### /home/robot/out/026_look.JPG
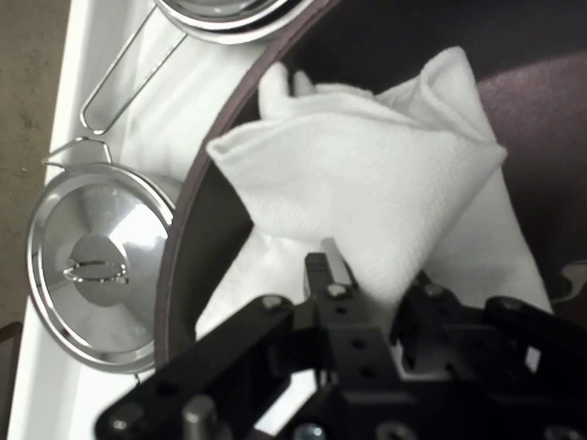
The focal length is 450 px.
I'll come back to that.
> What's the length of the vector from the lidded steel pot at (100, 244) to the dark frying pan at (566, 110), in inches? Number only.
8.0
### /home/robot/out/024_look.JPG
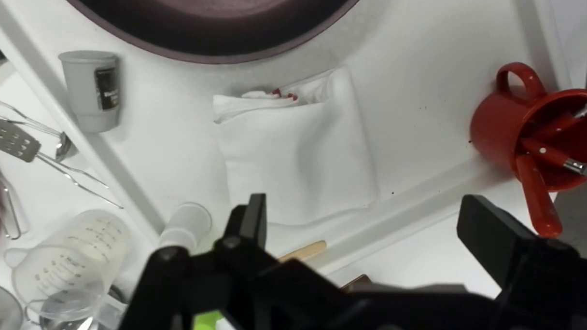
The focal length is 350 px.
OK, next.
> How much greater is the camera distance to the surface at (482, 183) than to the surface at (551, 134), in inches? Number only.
2.3
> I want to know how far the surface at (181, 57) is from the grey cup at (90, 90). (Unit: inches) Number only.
3.6
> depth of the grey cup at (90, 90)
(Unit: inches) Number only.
12.5
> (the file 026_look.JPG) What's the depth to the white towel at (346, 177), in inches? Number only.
5.7
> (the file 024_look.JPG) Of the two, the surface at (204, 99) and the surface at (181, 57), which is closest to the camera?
surface at (181, 57)
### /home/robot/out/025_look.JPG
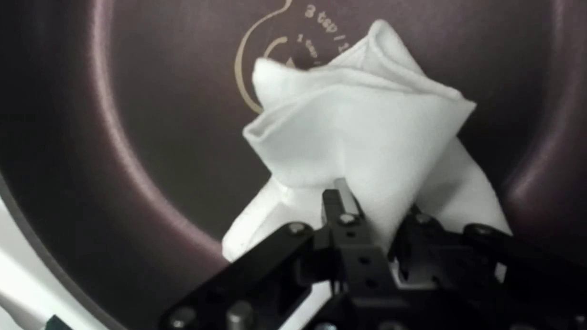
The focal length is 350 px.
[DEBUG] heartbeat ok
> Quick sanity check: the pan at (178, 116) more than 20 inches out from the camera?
No.
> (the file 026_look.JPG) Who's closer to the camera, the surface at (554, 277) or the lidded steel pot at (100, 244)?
surface at (554, 277)
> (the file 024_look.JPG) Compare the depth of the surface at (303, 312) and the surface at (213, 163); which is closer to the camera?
surface at (303, 312)
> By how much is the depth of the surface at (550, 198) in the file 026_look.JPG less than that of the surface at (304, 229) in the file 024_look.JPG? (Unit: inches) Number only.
9.2
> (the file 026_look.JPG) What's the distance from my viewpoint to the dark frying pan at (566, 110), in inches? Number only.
6.6
